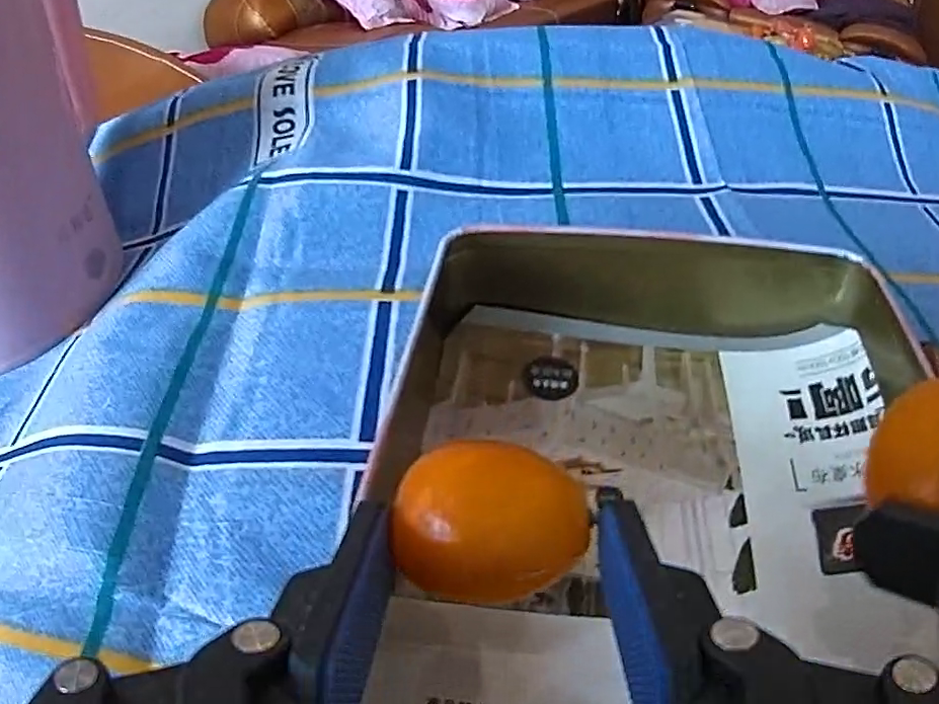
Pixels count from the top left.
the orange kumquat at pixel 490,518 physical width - 3.8 cm
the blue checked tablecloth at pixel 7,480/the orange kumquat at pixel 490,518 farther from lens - The blue checked tablecloth
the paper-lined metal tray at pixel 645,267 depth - 20.1 cm
